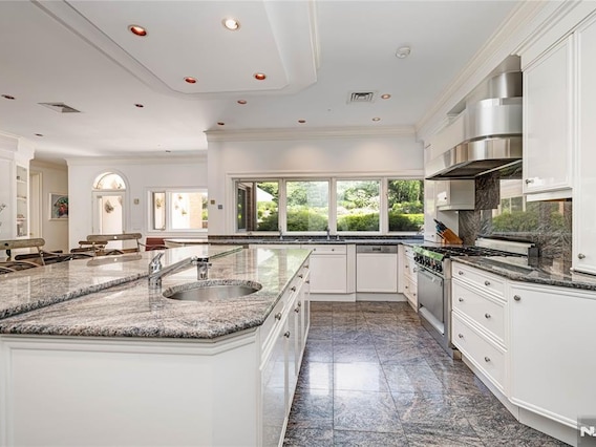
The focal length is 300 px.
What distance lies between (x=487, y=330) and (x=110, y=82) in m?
4.31

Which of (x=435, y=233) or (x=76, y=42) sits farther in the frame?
(x=435, y=233)

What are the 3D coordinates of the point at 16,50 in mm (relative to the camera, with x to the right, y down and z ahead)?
(-2507, -1539, 2748)

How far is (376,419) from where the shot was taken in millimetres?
1831

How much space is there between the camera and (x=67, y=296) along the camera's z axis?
1.21m

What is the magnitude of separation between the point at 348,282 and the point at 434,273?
5.81 feet

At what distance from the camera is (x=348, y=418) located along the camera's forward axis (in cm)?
185

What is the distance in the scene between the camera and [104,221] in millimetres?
7708

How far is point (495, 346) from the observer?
1933mm

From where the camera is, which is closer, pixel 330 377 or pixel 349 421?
pixel 349 421

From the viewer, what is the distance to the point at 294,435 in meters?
1.71

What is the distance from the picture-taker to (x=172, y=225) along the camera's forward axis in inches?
297

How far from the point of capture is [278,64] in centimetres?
255

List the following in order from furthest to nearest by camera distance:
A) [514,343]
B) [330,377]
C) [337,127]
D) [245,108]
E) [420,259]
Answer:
[337,127] > [245,108] > [420,259] > [330,377] > [514,343]

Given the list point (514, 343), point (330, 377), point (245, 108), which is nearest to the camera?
point (514, 343)

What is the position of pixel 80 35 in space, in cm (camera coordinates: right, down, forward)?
(-168, -145, 236)

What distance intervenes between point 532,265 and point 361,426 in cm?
158

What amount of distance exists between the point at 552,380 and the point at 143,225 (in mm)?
7861

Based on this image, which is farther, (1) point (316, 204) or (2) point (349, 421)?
(1) point (316, 204)

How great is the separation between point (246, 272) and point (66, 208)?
8823mm

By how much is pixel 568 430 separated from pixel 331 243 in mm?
3280

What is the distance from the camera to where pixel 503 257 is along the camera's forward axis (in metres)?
2.47

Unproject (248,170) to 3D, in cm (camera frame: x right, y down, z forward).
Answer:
(-85, -91, 514)
